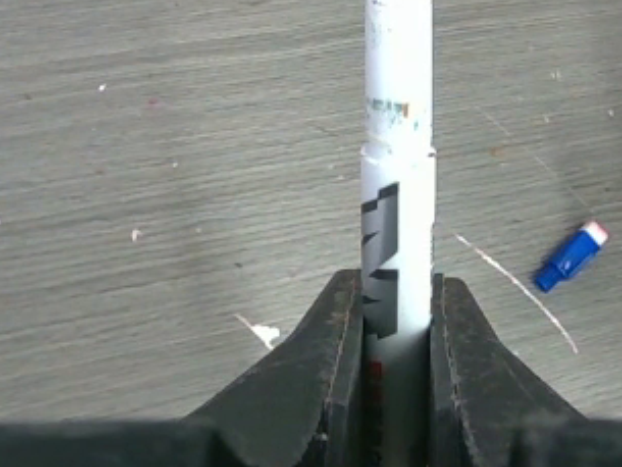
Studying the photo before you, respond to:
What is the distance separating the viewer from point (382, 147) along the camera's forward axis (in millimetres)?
100

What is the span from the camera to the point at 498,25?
0.376 meters

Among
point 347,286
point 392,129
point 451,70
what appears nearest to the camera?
point 392,129

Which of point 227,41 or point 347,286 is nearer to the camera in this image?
point 347,286

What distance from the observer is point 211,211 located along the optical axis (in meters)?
0.353

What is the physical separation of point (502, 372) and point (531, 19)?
12.63 inches

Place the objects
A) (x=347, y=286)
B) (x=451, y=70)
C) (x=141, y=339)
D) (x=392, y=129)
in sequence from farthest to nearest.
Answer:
1. (x=451, y=70)
2. (x=141, y=339)
3. (x=347, y=286)
4. (x=392, y=129)

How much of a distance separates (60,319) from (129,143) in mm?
78

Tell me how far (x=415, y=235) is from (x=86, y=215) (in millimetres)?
265

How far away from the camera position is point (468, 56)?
0.373 metres

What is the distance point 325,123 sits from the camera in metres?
0.363

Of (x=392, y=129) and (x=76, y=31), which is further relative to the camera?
(x=76, y=31)

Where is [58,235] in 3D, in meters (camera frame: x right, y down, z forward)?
(-0.104, 0.000, 0.346)

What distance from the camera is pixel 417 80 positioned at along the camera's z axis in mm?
96

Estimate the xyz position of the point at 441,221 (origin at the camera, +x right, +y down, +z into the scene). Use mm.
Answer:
(60, -6, 364)

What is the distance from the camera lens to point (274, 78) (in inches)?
14.25

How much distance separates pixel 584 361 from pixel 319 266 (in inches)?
5.20

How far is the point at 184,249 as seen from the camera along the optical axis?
13.79 inches

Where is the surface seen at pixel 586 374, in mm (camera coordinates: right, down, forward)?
(129, 66, 364)

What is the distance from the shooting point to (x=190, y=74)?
35.8 cm

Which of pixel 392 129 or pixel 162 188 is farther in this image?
pixel 162 188

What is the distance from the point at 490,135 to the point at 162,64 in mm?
153

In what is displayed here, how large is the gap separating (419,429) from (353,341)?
0.055 feet
